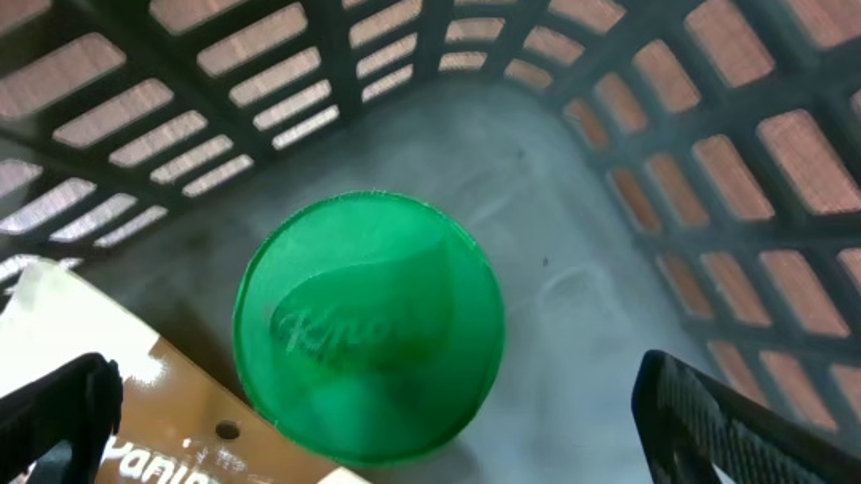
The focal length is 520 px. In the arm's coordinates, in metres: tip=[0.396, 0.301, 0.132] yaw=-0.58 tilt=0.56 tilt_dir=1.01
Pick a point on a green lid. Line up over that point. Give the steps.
Green lid: at (369, 334)
Going straight down, the gripper lands at: (372, 351)
Error right in the picture ≈ -0.001 m
Error up in the picture ≈ 0.003 m
Picture right, in the arm's axes = (cos(yaw), sin(yaw)) = (cos(-0.58), sin(-0.58)) = (0.836, -0.548)
Picture up, in the arm's axes = (-sin(yaw), cos(yaw)) = (0.548, 0.836)
Move = error right · picture right + error up · picture up = -0.001 · (0.836, -0.548) + 0.003 · (0.548, 0.836) = (0.001, 0.003) m
Goal = tip + move = (0.396, 0.301) + (0.001, 0.003) = (0.397, 0.304) m
Distance to move = √(0.001² + 0.003²) = 0.003 m
Already lined up (within 0.02 m)? 0.003 < 0.02, so yes
